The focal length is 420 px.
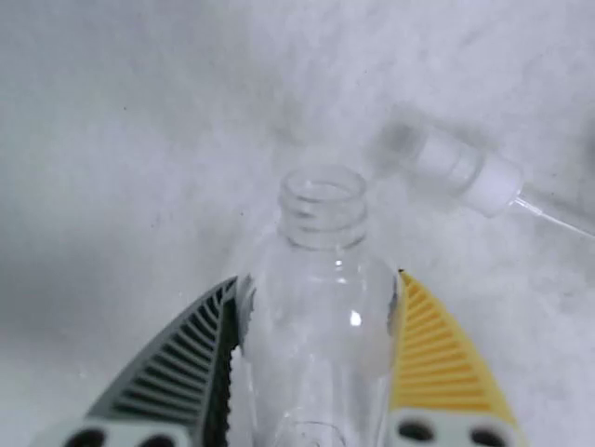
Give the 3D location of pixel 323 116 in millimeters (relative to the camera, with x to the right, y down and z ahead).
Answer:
(9, -42, 164)

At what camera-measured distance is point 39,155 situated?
0.551ft

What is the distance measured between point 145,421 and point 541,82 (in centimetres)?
17.3

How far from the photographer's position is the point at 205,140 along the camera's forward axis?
0.167 metres

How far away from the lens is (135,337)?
191 millimetres

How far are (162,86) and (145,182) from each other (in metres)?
0.038

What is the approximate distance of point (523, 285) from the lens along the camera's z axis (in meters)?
0.185

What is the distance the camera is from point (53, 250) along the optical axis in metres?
0.179

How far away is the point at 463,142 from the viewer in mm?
164

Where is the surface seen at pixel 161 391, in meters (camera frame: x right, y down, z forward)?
(-0.028, 0.033, 0.084)

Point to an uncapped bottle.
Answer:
(321, 307)

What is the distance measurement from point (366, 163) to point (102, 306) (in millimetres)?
131

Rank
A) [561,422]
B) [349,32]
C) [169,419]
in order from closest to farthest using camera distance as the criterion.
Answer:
[169,419]
[349,32]
[561,422]

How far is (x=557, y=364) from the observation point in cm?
19.7

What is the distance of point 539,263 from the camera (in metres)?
0.183

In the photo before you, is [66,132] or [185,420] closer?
[185,420]

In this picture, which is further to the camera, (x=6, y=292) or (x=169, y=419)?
(x=6, y=292)

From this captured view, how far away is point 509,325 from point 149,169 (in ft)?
0.561
